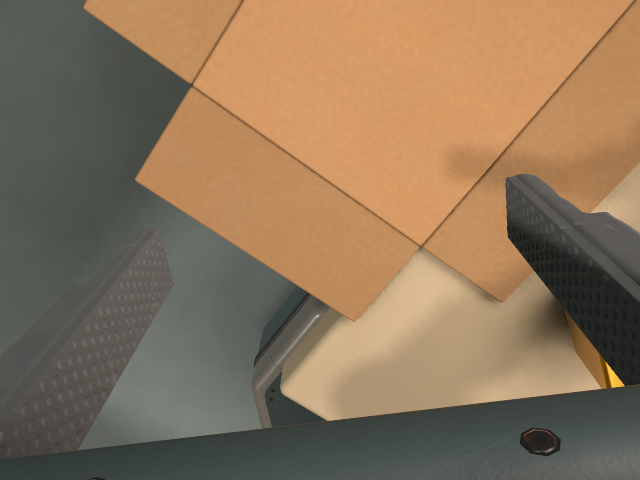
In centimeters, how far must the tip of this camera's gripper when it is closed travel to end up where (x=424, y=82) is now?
23.7

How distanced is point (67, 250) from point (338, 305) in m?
1.01

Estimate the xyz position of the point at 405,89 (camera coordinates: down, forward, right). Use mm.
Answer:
(-111, 406, 63)

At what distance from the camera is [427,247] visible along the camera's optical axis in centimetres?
45.4

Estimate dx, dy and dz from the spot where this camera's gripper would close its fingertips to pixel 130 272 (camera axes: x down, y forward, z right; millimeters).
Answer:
(13, -30, -66)

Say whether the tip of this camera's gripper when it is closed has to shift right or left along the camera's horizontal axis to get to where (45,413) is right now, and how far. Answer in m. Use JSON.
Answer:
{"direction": "left", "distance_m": 0.066}

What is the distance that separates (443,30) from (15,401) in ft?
1.19

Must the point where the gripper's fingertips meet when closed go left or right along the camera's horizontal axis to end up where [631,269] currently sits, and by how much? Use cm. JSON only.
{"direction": "right", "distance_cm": 6.5}

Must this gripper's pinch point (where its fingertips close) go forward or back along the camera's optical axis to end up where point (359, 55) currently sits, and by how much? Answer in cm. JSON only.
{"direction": "forward", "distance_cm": 18.9}

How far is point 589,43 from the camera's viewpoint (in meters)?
0.39

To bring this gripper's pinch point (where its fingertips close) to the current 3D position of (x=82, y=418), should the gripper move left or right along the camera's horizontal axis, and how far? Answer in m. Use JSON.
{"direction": "left", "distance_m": 0.064}

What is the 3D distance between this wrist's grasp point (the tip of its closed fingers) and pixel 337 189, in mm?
232

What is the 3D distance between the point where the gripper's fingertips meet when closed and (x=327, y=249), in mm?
248

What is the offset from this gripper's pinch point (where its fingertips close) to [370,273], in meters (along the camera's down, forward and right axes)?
(0.031, 0.256, 0.038)

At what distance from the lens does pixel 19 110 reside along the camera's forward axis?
1.17m

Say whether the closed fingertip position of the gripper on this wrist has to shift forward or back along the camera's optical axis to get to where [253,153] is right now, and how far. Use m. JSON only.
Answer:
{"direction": "forward", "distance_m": 0.218}

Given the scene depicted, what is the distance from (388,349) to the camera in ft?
1.65

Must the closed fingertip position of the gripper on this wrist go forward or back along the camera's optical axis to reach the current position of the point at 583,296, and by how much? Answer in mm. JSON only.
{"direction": "back", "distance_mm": 68}

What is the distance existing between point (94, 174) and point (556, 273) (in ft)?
3.96

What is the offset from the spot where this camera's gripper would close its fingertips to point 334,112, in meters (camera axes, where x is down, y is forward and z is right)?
(-0.093, 0.205, 0.006)
